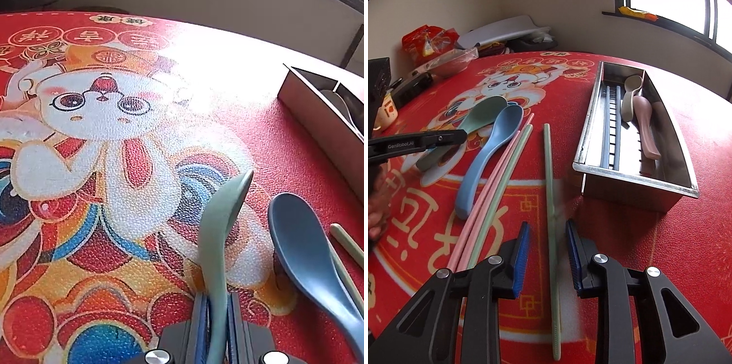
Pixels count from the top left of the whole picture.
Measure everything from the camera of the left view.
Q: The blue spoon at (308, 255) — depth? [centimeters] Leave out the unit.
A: 14.7
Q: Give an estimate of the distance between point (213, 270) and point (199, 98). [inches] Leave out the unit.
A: 7.4
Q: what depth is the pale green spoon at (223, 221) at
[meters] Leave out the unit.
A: 0.137
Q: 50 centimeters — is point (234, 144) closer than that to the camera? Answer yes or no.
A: Yes.
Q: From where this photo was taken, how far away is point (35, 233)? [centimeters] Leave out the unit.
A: 13.6
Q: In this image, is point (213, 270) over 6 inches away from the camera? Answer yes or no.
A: No.
